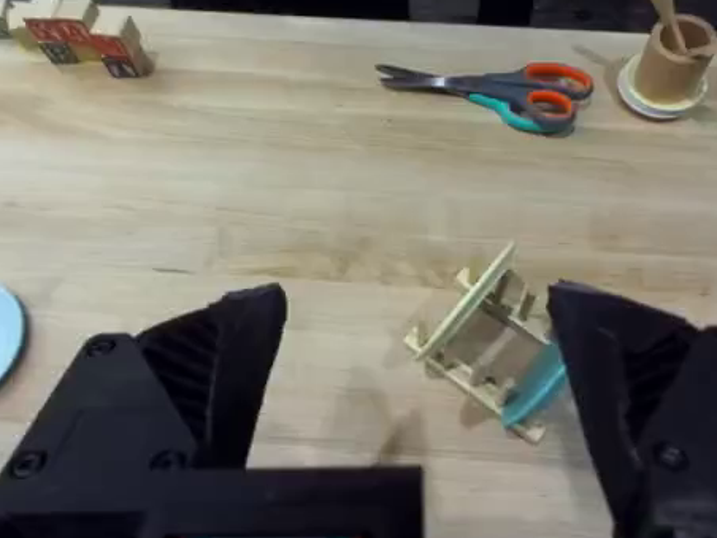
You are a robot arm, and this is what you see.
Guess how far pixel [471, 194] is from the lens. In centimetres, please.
53.0 cm, roughly.
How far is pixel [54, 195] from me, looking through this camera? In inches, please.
I'd say 22.4 in.
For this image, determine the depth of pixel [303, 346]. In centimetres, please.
That's 48.3 cm.
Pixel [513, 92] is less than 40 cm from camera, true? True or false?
False
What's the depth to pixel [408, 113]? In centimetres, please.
Close to 57.7 cm.
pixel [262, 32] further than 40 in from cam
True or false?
False
